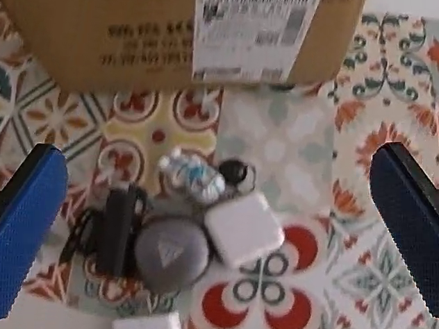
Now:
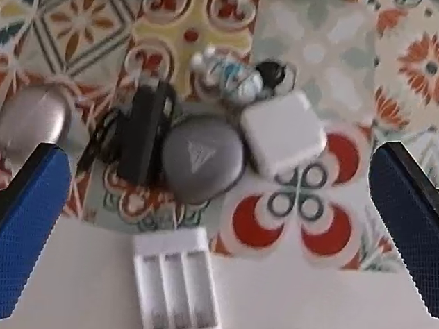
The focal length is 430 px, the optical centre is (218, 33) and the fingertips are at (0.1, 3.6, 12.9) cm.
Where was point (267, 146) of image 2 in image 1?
[229, 244]
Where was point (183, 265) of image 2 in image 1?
out of view
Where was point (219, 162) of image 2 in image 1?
[186, 258]
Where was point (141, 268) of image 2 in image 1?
out of view
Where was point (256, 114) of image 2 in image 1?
[219, 215]
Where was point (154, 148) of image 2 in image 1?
[128, 245]
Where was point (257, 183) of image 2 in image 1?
[223, 273]
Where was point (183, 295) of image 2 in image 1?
out of view
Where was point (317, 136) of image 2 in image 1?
[275, 234]
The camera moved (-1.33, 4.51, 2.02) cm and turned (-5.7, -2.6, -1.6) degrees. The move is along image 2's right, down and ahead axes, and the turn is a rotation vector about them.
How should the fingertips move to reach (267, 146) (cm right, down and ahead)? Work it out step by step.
In image 1: (229, 244)
Lens distortion: too large to triangulate
Estimated depth ≈ 24.8 cm
Right of the camera ≈ 2.9 cm
Down from the camera ≈ 6.8 cm
From the fingertips = (right, down, depth) − fingertips = (2.9, 6.8, 24.8) − (0.1, 3.6, 12.9) = (2.8, 3.2, 11.9) cm
Between the fingers? no
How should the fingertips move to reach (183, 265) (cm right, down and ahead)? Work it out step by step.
In image 1: out of view, so can't triangulate
Estimated depth ≈ 24.1 cm
Right of the camera ≈ -2.2 cm
Down from the camera ≈ 14.6 cm
From the fingertips = (right, down, depth) − fingertips = (-2.2, 14.6, 24.1) − (0.1, 3.6, 12.9) = (-2.3, 11.0, 11.2) cm
Between the fingers? no
